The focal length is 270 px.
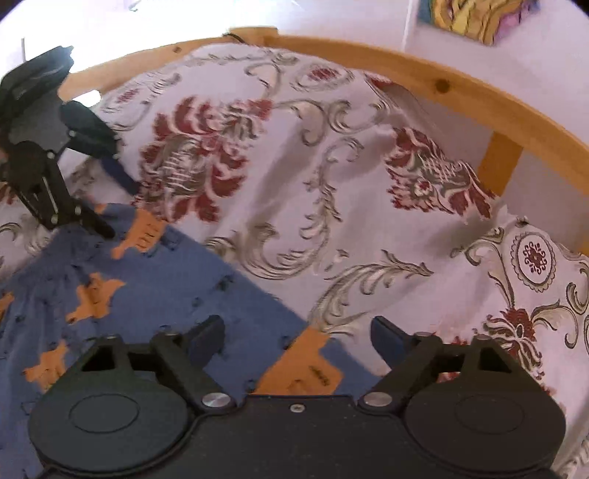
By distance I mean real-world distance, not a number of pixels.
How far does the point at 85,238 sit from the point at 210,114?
0.202 m

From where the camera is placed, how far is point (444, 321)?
0.610 ft

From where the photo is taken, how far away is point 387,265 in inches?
9.32

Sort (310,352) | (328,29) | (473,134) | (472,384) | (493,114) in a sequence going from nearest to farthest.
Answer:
(472,384)
(310,352)
(493,114)
(473,134)
(328,29)

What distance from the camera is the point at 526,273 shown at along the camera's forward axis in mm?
209

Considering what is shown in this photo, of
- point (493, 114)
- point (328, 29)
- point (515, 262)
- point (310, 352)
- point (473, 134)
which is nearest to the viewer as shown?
point (310, 352)

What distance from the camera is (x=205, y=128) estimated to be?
27.8 cm

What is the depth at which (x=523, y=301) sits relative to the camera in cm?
19.1

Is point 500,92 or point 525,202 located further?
point 525,202

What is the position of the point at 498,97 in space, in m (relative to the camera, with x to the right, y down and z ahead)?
(0.250, -0.195, 0.233)

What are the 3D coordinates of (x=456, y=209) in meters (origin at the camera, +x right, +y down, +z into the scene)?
(0.167, -0.046, 0.254)

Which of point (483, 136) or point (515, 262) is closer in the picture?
point (515, 262)

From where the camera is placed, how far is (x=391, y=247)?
0.810 feet

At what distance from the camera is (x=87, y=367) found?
61 mm

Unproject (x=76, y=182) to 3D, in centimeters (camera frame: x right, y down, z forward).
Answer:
(-26.6, -8.5, 24.1)

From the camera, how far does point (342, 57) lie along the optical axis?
13.93 inches

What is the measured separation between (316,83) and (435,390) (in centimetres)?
33.0

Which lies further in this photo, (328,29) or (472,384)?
(328,29)

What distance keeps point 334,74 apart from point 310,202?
17.3 cm

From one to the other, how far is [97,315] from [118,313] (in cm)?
2.5

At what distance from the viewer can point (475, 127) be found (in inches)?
10.96

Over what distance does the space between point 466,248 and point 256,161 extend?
0.222m

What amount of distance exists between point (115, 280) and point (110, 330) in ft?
0.171
